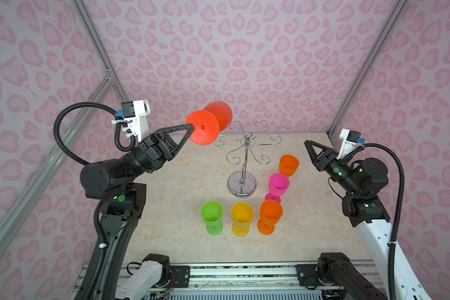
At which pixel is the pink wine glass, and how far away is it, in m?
(278, 184), 0.876 m
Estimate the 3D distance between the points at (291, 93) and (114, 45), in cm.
87.0
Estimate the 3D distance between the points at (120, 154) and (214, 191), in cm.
54.2
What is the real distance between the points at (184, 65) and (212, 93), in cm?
19.5
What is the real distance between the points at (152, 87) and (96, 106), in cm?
65.6
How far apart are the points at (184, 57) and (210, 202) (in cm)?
65.6
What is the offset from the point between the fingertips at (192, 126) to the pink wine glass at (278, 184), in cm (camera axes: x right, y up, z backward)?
30.5, -20.0, -44.8
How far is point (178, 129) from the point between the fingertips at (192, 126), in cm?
3.0
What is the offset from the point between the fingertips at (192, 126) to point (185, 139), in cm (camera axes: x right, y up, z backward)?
-1.6, -2.8, 0.1
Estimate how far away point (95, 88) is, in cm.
85.7
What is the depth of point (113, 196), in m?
0.384
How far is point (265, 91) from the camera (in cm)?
105.1
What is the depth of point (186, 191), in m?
0.980
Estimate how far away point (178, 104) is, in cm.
110.0
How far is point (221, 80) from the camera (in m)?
1.006
